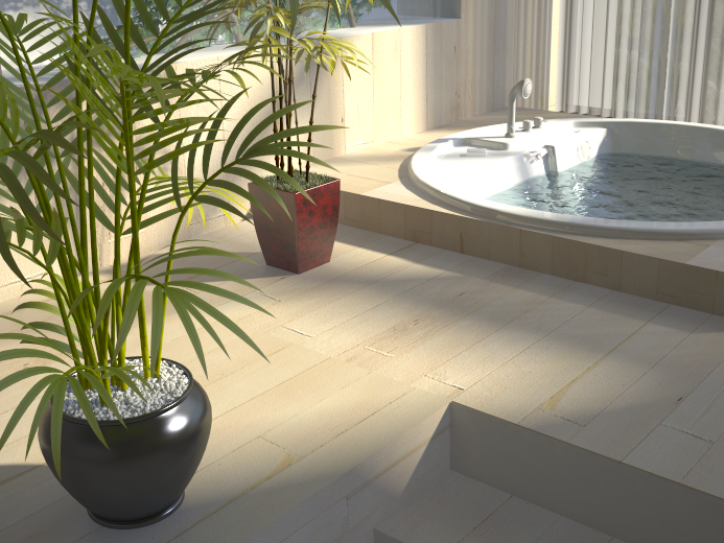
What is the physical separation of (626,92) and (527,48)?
1.83 feet

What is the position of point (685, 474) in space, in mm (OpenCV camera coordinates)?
(616, 386, 1761)

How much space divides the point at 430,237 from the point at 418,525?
1.26 meters

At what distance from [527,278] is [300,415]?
3.24 ft

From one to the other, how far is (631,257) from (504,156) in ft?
3.78

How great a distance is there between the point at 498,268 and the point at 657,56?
7.27 feet

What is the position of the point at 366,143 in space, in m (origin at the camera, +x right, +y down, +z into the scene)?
(0.02, -0.53, 3.79)

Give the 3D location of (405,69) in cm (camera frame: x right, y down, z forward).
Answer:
(19, -86, 389)

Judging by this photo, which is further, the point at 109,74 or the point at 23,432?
the point at 23,432

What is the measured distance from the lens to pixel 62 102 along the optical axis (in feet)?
8.84

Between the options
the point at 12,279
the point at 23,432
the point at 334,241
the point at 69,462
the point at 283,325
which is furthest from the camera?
the point at 334,241

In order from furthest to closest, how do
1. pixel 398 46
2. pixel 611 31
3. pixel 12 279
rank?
pixel 611 31, pixel 398 46, pixel 12 279

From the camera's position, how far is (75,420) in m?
1.55

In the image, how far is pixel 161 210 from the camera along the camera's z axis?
3.06 meters

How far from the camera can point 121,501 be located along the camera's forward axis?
1.59 metres

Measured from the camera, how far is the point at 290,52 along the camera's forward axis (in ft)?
8.79

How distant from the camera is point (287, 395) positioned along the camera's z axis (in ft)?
6.88

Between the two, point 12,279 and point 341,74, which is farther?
point 341,74

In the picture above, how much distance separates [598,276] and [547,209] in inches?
27.4

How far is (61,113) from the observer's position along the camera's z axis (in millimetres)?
1581

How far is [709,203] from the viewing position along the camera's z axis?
10.9 ft

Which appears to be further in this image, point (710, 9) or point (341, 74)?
point (710, 9)

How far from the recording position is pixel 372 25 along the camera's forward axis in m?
3.73
